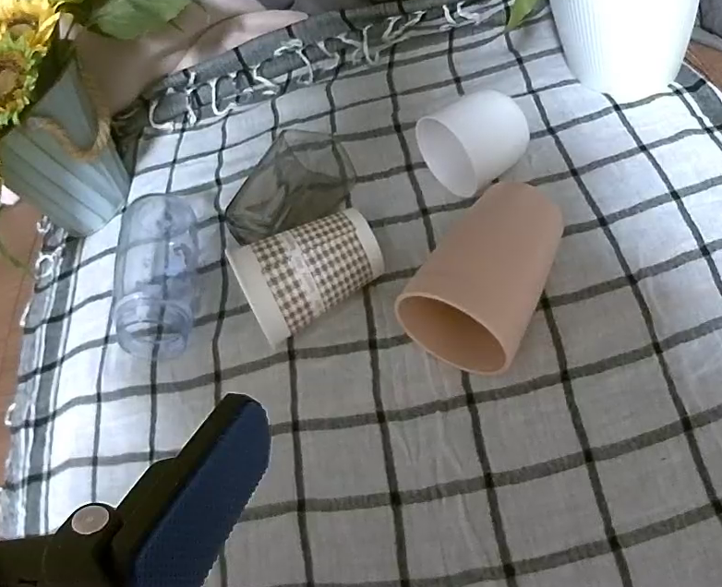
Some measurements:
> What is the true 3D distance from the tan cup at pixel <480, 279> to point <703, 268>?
157 mm.
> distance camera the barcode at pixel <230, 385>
Not in view.
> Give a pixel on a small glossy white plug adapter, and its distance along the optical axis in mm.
No small glossy white plug adapter visible.
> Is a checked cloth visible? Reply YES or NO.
YES.
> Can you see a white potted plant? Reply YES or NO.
YES.
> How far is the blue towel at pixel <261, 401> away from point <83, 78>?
Not in view.
